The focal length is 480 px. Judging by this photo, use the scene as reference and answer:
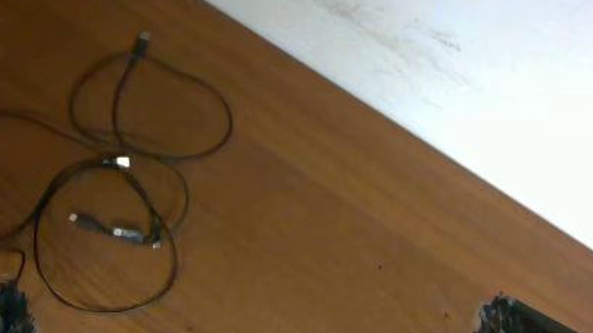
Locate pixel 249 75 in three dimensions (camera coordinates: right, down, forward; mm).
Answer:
(-68, -129, 674)

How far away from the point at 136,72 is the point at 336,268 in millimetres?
366

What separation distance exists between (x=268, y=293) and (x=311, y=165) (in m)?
0.18

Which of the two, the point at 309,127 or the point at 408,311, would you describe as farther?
the point at 309,127

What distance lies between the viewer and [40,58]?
595 mm

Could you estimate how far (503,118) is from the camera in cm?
61.2

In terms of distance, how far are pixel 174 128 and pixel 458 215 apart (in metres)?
0.41

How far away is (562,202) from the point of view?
2.235ft

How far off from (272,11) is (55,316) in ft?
1.52

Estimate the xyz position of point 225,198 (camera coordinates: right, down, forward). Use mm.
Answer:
(-89, 39, 596)

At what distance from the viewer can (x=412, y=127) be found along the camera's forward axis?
27.86 inches

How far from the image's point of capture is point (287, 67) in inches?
27.49

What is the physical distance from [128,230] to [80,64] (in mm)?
235

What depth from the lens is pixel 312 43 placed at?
2.194 feet

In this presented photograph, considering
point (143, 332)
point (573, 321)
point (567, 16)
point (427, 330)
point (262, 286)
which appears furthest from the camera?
point (573, 321)

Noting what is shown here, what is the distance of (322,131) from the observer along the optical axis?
0.67 m

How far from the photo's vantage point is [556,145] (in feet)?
1.99

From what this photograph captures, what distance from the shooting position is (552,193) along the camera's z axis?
0.68 metres

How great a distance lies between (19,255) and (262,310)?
27.6 cm

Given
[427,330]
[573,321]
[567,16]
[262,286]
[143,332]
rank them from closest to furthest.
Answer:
[567,16] < [143,332] < [262,286] < [427,330] < [573,321]

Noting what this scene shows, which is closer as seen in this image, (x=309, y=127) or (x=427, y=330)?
(x=427, y=330)

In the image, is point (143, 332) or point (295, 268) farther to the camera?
point (295, 268)

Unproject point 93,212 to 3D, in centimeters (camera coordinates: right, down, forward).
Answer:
(-23.6, 5.4, 54.4)
